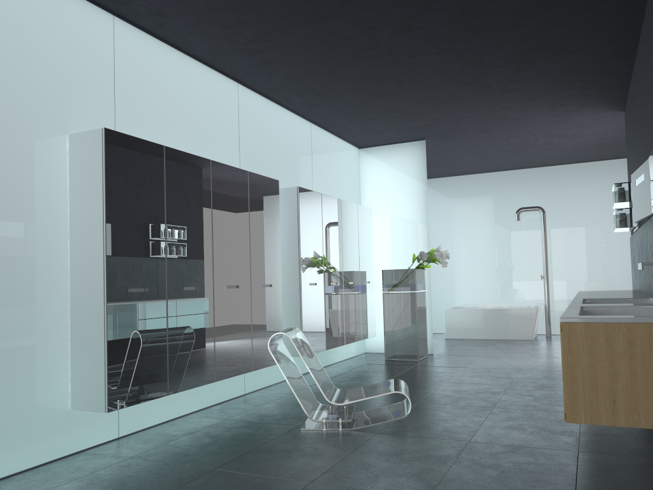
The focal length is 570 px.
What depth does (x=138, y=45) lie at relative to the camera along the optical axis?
5371mm

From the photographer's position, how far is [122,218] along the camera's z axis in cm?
456

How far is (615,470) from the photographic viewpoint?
3772mm

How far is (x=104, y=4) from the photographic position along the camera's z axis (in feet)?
16.2

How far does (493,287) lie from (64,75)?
10674 mm

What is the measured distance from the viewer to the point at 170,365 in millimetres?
4997

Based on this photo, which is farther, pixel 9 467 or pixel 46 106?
pixel 46 106

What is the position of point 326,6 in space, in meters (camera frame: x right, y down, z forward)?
(0.00, -2.26, 5.08)

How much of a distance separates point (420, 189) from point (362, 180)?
3.70 feet

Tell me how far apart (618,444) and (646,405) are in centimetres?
177

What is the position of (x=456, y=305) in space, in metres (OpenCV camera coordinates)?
(3.11, 1.14, 13.48)

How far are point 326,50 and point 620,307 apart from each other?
12.8ft

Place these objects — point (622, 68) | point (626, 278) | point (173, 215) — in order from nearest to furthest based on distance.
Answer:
point (173, 215) → point (622, 68) → point (626, 278)

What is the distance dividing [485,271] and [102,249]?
34.1 feet

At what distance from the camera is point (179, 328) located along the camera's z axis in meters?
5.13

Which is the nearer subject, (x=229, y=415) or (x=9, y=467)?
(x=9, y=467)

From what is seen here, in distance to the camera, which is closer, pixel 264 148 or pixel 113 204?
pixel 113 204

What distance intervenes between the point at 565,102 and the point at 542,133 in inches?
67.9

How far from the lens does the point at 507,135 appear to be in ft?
32.5

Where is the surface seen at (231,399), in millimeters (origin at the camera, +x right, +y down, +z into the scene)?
(-1091, 1621, 6469)

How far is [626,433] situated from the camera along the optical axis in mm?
4637

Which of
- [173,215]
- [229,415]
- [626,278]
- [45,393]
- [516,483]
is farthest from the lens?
[626,278]

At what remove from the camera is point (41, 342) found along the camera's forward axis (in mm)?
4291
